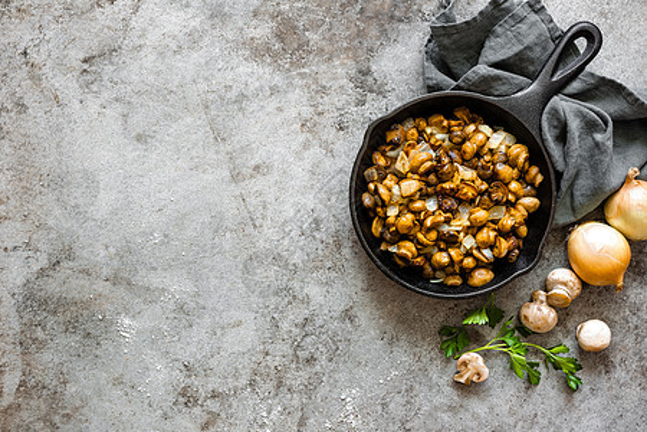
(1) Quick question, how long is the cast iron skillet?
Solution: 31.8 cm
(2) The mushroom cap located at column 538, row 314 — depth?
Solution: 89.3 cm
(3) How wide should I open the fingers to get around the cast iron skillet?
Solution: 18.1 cm
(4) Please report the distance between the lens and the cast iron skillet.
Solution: 86.8 cm
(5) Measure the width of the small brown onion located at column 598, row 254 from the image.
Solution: 6.0 cm
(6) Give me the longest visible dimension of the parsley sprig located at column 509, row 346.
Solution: 15.3 cm
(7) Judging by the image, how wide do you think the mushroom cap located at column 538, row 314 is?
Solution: 3.7 cm
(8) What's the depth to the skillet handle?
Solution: 85.1 cm
